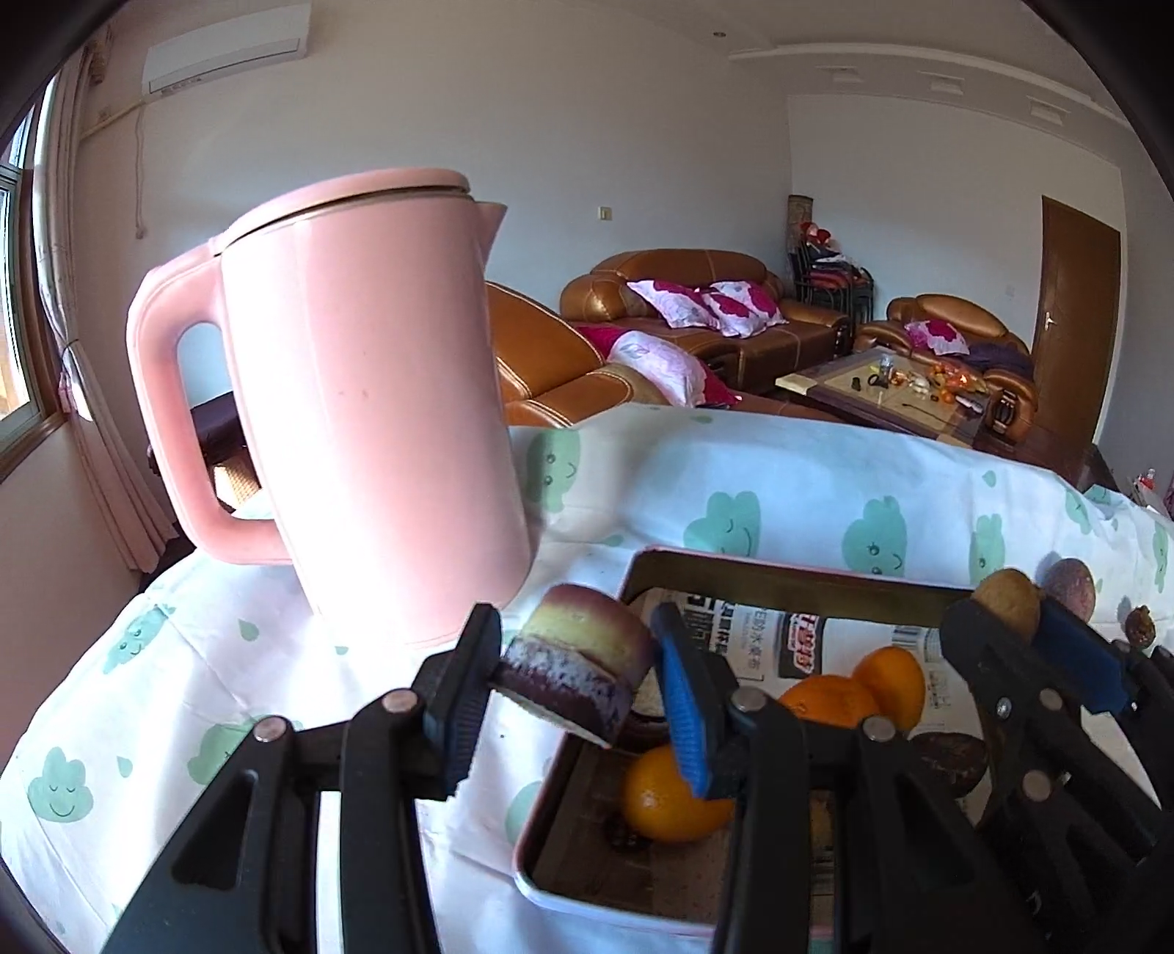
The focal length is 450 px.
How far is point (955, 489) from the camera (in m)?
0.21
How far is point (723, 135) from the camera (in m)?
2.56
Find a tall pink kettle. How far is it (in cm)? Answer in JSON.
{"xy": [367, 412], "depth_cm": 15.4}
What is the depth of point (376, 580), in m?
0.19
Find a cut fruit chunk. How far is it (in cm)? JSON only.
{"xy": [580, 665], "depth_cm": 8.9}
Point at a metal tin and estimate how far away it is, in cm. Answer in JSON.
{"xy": [771, 584], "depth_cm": 18.9}
